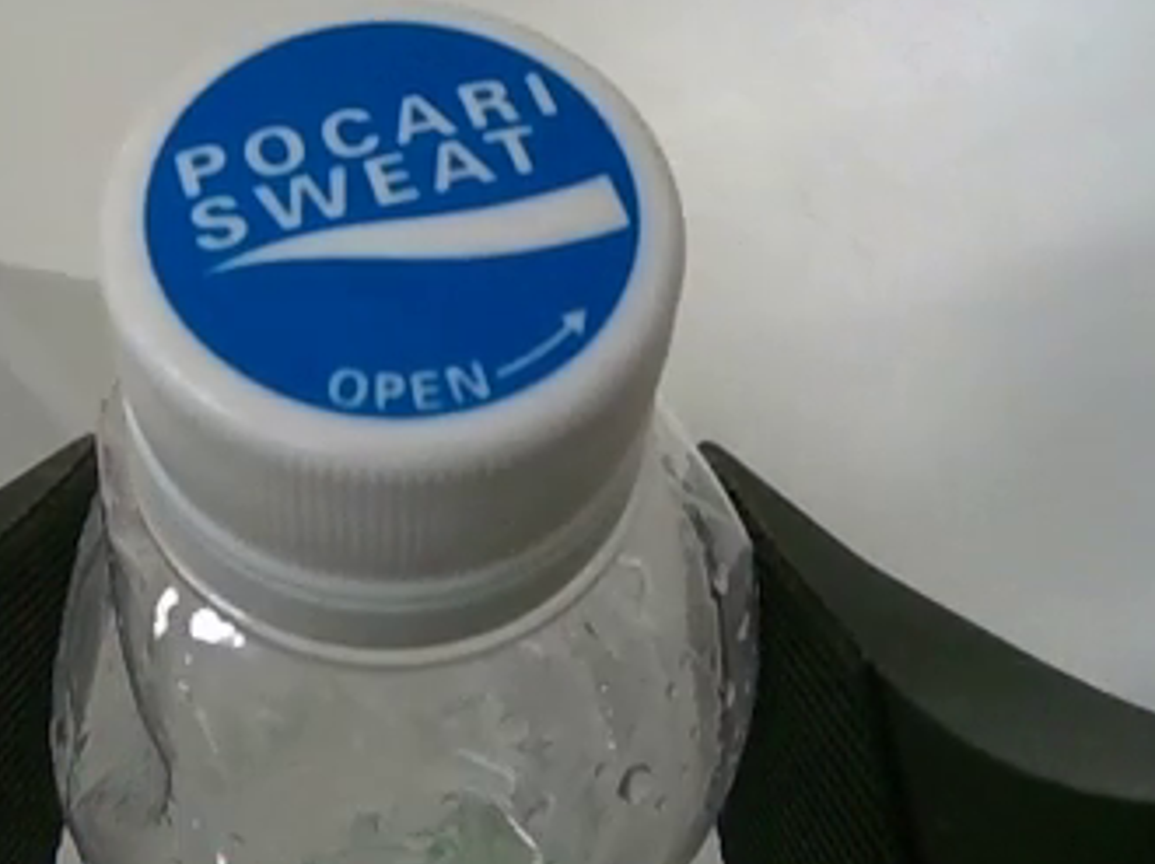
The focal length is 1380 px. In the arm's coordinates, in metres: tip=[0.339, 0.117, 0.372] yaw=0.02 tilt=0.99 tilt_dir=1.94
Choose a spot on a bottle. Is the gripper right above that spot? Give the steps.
Bottle: at (407, 676)
Going straight down, the gripper lands at: (932, 385)
Gap right in the picture ≈ 0.027 m, after correcting for the viewing angle (in raw pixels, the point is left of the landing spot)
Gap up in the picture ≈ -0.010 m
Picture right, in the arm's axes = (cos(yaw), sin(yaw)) = (cos(0.02), sin(0.02)) = (1.000, 0.020)
Picture up, in the arm's axes = (-sin(yaw), cos(yaw)) = (-0.020, 1.000)
Move = gap right × picture right + gap up × picture up = 0.027 × (1.000, 0.020) + (-0.010) × (-0.020, 1.000) = (0.027, -0.009) m
Goal = tip + move = (0.339, 0.117) + (0.027, -0.009) = (0.366, 0.108) m
Distance to move = √(0.027² + (-0.009)²) = 0.028 m
Lined up (within 0.02 m)? 0.028 ≥ 0.02, so no
